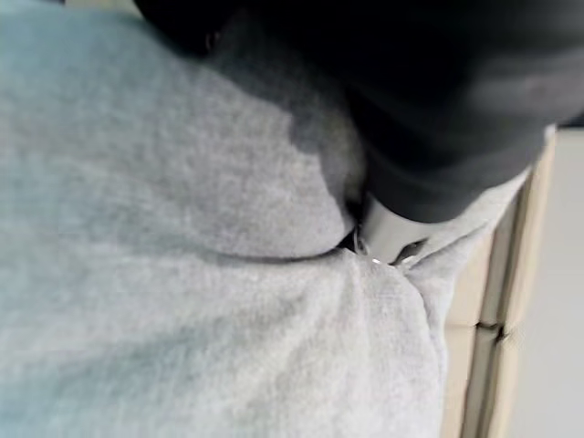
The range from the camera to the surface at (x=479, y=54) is 1.6 inches.
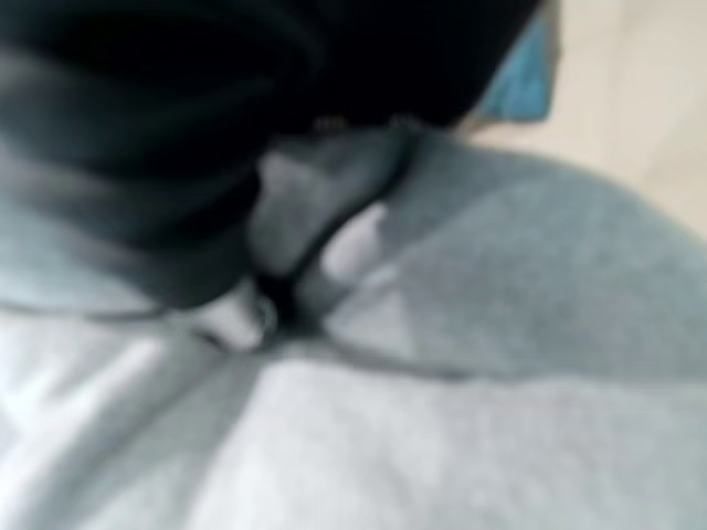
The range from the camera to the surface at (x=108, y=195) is 2.1 inches.
